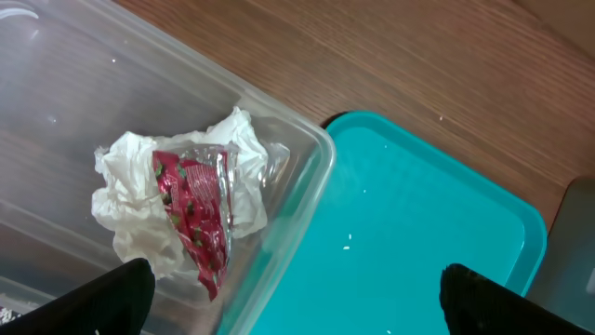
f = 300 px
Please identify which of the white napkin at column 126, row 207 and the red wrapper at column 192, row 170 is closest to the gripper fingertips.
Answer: the red wrapper
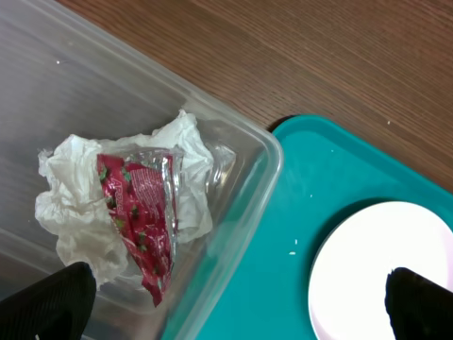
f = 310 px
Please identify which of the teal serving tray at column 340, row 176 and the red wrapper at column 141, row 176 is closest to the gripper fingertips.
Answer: the red wrapper
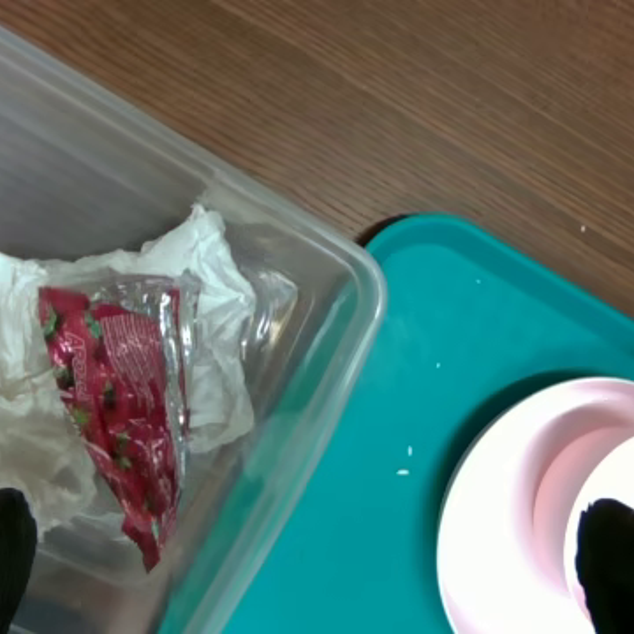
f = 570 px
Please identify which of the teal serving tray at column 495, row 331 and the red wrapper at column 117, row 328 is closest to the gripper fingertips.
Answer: the red wrapper
